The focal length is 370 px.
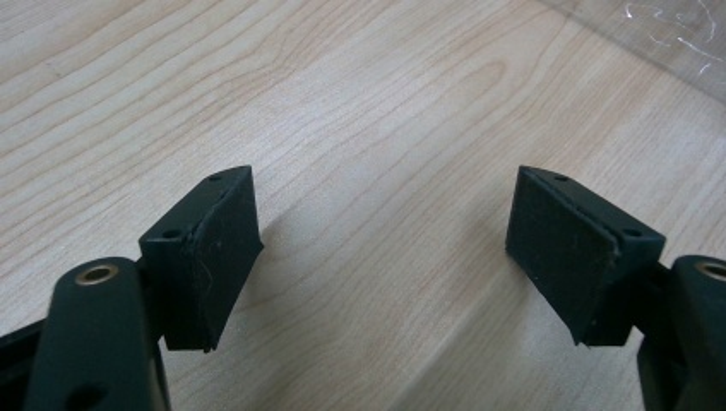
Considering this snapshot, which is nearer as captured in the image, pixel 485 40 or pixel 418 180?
pixel 418 180

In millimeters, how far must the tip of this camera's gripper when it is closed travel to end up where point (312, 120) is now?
34

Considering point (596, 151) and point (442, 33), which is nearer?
point (596, 151)

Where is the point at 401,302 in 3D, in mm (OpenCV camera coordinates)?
(10, 25, 98)

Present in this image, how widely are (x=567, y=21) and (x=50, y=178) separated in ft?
0.615

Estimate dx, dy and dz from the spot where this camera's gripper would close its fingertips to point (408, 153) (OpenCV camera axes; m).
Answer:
(0.009, -0.012, 0.009)

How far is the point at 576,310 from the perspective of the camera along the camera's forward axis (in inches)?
2.63

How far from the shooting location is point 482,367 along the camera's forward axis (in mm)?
91

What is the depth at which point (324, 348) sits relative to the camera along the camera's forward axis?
9.3 cm

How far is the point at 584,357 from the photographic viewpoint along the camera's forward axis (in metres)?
0.093

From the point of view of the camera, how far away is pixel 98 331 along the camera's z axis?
0.053 m

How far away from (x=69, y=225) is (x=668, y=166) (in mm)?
182

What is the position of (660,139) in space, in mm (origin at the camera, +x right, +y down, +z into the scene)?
(98, -22, 121)

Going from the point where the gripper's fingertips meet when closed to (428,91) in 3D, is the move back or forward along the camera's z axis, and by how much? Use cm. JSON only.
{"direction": "forward", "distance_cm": 1.9}

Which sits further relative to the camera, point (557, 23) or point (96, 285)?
point (557, 23)

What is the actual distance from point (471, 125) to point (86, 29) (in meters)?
0.143

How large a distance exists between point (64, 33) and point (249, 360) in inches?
5.38

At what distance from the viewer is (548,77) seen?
0.430 ft

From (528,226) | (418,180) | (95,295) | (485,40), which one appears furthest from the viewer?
(485,40)

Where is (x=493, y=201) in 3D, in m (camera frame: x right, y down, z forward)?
(0.039, -0.001, 0.111)

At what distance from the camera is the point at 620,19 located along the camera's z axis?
14.4 cm

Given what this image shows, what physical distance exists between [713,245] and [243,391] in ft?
0.441

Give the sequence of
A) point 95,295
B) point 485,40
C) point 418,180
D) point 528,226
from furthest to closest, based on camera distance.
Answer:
point 485,40 → point 418,180 → point 528,226 → point 95,295

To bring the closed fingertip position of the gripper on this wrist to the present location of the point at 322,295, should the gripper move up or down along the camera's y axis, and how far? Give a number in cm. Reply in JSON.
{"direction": "down", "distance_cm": 2.8}

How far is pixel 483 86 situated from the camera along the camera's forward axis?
0.129m

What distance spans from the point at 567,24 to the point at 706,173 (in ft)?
0.235

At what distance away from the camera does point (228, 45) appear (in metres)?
0.134
